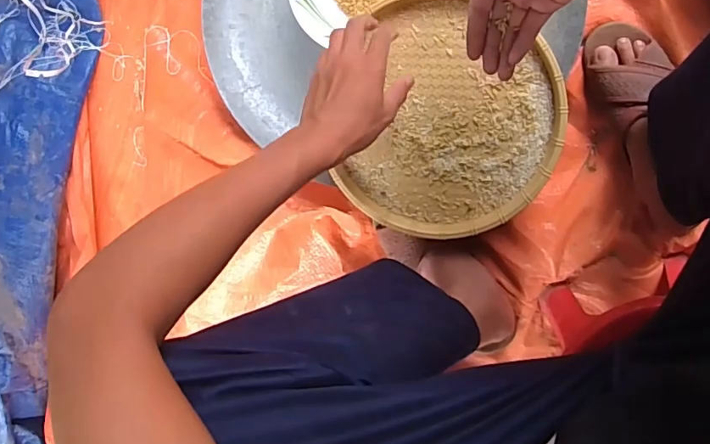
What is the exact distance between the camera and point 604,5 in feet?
1.728

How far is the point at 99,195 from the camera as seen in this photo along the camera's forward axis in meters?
0.852

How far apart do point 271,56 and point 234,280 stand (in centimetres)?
31.7

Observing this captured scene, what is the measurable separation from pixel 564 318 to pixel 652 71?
0.303 meters

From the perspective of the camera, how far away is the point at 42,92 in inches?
29.97

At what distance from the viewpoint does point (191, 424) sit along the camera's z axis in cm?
23.7

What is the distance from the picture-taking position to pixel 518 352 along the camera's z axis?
667mm

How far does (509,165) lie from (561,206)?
0.343 feet

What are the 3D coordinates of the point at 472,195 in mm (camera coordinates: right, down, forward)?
(131, -27, 573)

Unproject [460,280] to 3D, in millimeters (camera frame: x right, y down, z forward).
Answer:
(119, 70, 593)

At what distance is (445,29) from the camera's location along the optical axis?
0.523 meters

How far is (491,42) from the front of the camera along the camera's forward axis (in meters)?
0.410

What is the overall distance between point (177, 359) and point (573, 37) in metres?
0.495

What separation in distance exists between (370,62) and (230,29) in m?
0.290

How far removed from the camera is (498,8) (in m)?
0.398

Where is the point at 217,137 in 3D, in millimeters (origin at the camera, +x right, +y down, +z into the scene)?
(-187, -110, 689)

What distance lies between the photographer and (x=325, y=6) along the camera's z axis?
603 mm
